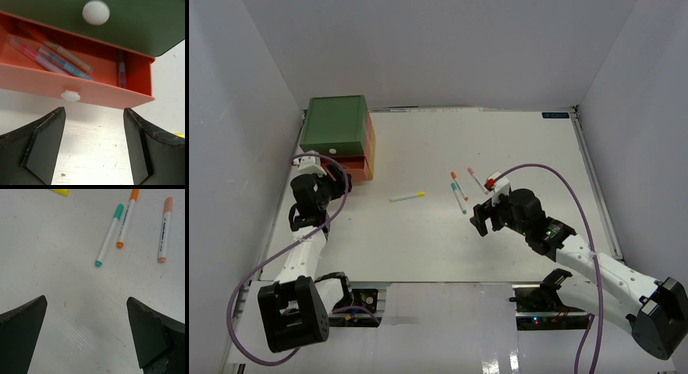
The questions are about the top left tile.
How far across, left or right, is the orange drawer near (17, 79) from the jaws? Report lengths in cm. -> 7.4 cm left
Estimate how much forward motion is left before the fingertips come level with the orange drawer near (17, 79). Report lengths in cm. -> 2.0 cm
